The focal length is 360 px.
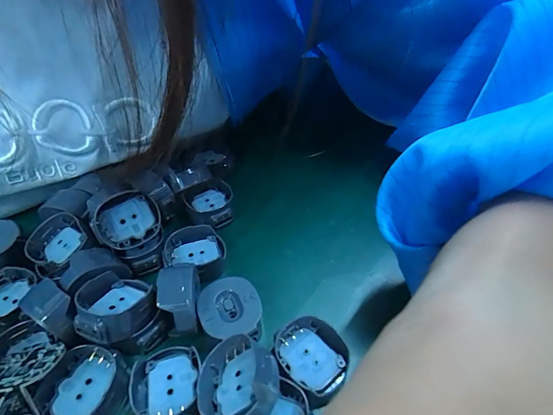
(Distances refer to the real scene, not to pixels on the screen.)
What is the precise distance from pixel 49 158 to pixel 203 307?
0.11 m

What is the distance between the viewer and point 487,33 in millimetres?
157

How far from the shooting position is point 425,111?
0.594 feet

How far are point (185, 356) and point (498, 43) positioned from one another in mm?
178

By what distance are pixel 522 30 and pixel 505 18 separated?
0.01 meters

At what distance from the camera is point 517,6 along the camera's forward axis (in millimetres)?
145

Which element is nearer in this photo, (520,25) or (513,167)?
(513,167)

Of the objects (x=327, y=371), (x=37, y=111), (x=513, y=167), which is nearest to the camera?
(x=513, y=167)

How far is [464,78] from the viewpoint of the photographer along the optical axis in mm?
167

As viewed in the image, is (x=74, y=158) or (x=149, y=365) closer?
(x=149, y=365)

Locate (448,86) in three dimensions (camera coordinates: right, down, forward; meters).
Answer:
(0.083, -0.058, 0.174)

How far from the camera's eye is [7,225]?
17.0 cm

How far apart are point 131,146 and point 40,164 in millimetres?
44

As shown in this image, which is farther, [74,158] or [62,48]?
[74,158]

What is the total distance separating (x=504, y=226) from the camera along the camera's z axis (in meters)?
0.09

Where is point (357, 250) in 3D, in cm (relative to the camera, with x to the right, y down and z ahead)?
(4.1, 2.1, 18.1)

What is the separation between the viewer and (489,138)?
0.306 feet

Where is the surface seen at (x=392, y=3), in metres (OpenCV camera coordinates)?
(0.056, -0.098, 0.175)

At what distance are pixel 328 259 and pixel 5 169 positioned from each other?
0.524ft

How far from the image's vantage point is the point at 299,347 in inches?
5.48

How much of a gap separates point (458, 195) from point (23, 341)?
6.70 inches

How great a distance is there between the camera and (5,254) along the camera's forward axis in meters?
0.16

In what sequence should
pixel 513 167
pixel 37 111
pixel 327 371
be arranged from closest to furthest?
pixel 513 167, pixel 327 371, pixel 37 111
